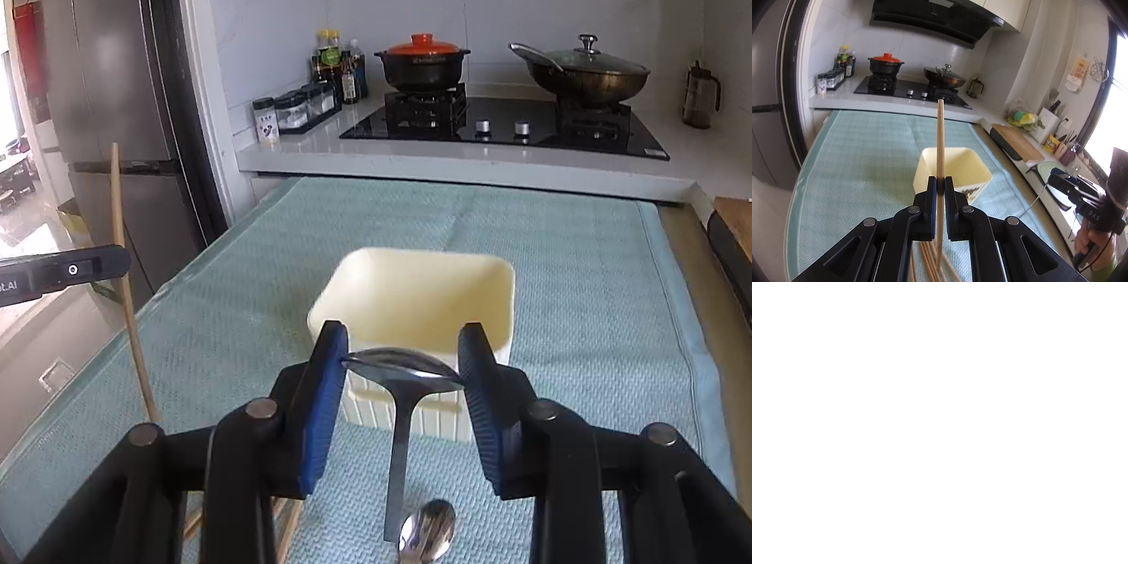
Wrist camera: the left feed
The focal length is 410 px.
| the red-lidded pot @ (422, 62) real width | 8.3 in |
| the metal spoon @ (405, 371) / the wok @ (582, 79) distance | 33.7 in |
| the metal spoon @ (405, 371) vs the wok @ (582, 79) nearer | The metal spoon |
